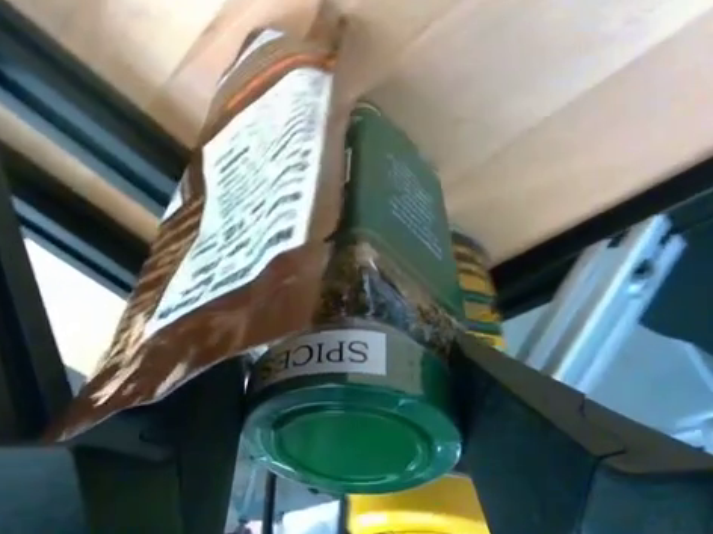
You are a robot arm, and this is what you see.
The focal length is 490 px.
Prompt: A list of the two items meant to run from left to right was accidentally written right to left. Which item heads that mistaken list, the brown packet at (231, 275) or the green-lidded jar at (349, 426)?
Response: the green-lidded jar

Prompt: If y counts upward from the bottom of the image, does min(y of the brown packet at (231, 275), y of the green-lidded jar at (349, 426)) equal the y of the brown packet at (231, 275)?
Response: no

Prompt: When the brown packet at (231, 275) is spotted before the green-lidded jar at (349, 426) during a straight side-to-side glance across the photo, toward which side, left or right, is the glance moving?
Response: right

